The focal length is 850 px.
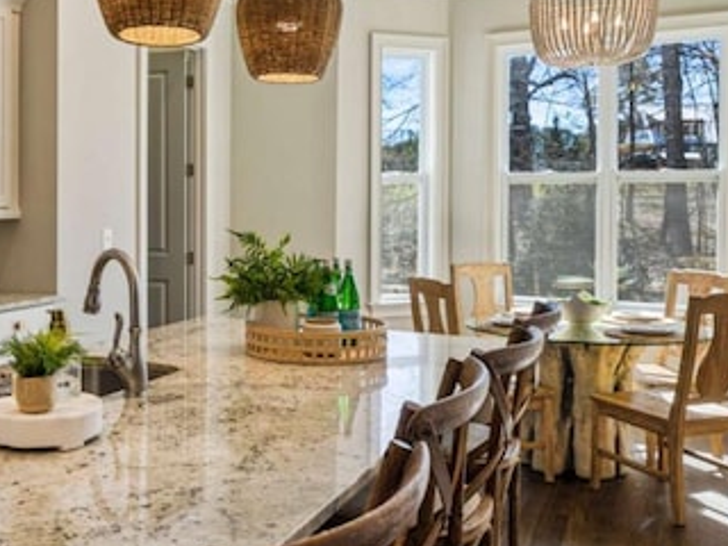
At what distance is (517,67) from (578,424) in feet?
8.40

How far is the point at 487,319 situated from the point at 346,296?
215cm

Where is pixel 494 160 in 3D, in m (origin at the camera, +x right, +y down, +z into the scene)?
(0.85, -0.76, 5.84)

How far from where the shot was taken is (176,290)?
5.54m

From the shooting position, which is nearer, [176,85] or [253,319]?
[253,319]

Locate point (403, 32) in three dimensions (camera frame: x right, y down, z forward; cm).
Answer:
(26, -161, 570)

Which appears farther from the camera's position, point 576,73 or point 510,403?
point 576,73

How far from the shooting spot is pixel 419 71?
587 cm

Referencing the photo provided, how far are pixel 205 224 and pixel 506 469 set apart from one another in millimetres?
3552

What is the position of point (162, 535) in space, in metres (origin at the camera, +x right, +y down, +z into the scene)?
(-0.29, 0.37, 1.22)

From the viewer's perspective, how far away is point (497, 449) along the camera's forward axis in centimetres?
197

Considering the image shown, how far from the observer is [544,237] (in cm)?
585

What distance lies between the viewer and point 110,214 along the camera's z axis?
434 cm

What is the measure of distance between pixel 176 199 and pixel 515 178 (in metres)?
2.26

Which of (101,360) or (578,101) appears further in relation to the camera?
(578,101)

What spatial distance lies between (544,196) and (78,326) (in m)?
3.20

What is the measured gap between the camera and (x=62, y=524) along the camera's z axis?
1.24 m

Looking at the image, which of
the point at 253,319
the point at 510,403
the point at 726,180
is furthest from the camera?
the point at 726,180

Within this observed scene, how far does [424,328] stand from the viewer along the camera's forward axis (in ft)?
16.5

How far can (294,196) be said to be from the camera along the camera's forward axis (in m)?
5.67

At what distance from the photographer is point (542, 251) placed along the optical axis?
5.85 metres

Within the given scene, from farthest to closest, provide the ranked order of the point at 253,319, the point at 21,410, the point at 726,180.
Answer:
the point at 726,180
the point at 253,319
the point at 21,410

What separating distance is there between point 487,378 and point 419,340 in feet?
4.76
